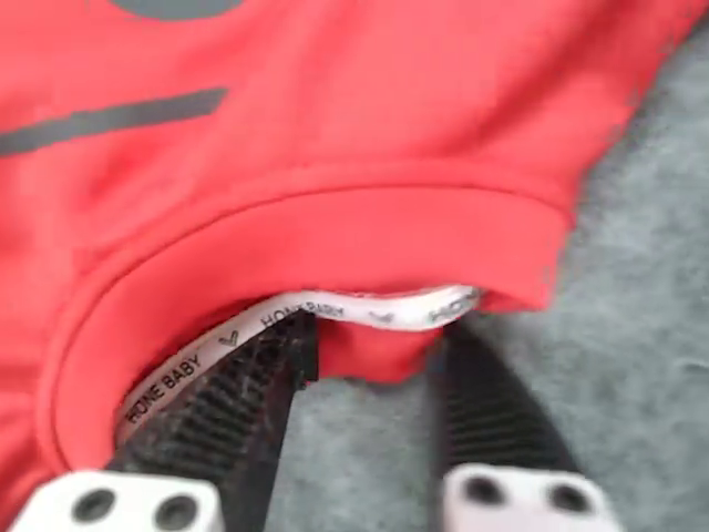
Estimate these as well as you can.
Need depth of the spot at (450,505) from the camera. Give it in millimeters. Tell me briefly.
I'd estimate 75 mm.
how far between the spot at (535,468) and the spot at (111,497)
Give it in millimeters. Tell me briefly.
Around 66 mm.
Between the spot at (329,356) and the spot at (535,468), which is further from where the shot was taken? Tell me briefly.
Looks like the spot at (329,356).
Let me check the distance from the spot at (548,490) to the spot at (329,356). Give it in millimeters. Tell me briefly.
Close to 63 mm.
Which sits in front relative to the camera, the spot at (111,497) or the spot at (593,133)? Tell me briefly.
The spot at (111,497) is the nearer one.
